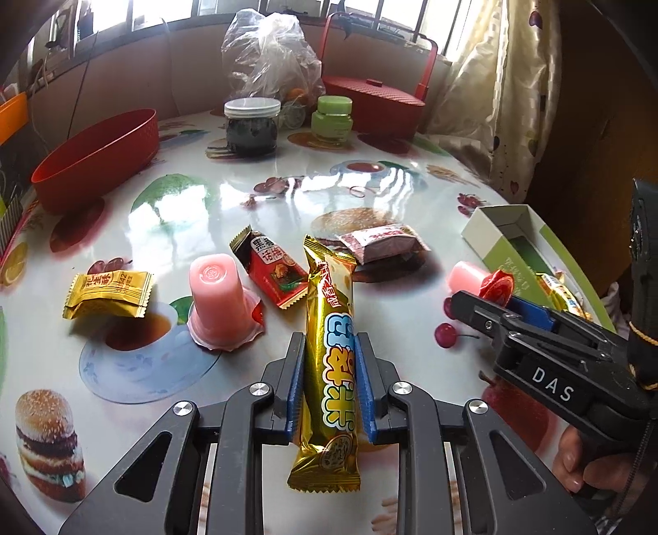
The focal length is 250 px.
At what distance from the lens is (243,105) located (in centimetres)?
23.8

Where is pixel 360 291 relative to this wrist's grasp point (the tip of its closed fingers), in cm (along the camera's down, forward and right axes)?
(-2.5, 4.2, 2.4)

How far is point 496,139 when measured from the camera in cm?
50.2

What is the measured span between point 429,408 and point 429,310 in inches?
4.51

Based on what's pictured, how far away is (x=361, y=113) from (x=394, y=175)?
16.3 cm

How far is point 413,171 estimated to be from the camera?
0.31 m

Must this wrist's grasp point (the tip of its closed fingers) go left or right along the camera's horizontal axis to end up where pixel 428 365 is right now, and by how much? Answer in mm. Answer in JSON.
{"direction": "right", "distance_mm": 65}

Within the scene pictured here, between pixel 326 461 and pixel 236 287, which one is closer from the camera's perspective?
pixel 326 461

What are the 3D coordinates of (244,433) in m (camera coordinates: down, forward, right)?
(0.043, 0.057, -0.022)

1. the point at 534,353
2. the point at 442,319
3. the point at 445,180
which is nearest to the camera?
the point at 534,353

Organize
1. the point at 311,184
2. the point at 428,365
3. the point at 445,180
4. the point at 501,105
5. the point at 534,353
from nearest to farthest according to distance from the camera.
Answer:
1. the point at 534,353
2. the point at 428,365
3. the point at 311,184
4. the point at 445,180
5. the point at 501,105

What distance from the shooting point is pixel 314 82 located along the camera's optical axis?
32.3cm

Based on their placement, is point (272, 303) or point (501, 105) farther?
point (501, 105)

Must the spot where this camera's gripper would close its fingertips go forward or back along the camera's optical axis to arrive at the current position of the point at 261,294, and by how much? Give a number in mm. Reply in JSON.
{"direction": "forward", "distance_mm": 28}

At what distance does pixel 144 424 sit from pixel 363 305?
156 mm

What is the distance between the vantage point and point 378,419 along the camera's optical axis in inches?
2.70

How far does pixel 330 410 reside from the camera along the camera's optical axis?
0.09 m

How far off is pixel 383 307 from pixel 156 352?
14.9 centimetres

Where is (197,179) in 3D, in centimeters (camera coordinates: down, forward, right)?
(-10.2, 22.7, -13.6)

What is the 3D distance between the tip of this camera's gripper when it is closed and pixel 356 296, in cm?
4.9

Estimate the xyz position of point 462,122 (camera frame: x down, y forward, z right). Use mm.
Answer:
(-483, 601, 426)

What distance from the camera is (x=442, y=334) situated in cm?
16.0

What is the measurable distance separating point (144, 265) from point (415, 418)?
194 mm

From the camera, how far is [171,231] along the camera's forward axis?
17.9 centimetres

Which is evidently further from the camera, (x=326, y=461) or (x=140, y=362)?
(x=140, y=362)

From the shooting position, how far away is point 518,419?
0.12 meters

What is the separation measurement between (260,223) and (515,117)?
0.76m
